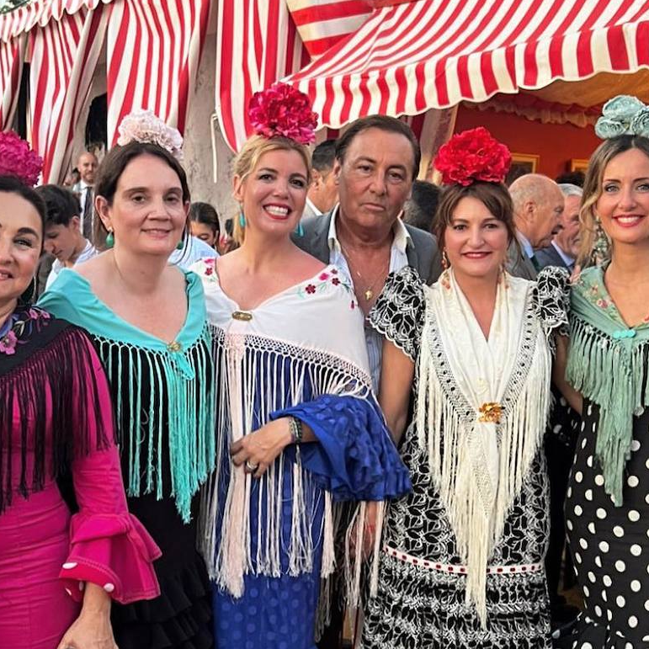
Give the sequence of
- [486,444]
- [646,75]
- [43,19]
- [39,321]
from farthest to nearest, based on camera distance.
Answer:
[43,19], [646,75], [486,444], [39,321]

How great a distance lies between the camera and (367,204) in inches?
138

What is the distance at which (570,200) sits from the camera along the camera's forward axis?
5.69 meters

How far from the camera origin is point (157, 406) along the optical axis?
107 inches

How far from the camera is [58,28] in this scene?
10.5 metres

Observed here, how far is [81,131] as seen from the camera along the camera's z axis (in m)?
10.7

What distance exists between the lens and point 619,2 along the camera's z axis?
6.24 m

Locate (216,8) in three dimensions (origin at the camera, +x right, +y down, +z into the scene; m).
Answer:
(-0.86, -2.51, 8.55)

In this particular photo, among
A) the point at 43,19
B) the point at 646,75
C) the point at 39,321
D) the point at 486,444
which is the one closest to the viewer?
the point at 39,321

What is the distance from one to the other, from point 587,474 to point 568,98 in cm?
632

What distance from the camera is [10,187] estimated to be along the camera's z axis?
252 cm

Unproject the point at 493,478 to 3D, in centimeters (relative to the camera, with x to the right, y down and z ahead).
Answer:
(48, 44, 296)

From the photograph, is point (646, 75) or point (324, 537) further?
point (646, 75)

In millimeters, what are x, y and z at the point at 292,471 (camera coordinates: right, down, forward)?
(-91, 420, 2951)

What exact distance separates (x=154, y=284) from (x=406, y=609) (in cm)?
119

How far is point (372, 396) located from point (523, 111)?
6.35 m

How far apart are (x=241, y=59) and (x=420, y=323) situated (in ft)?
18.3

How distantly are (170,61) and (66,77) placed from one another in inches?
81.6

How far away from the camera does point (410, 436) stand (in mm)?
3067

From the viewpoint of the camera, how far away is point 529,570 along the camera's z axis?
3.00 m

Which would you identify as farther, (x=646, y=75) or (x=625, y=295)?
(x=646, y=75)

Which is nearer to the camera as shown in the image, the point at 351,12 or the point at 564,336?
the point at 564,336

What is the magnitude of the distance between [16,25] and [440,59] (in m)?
6.05
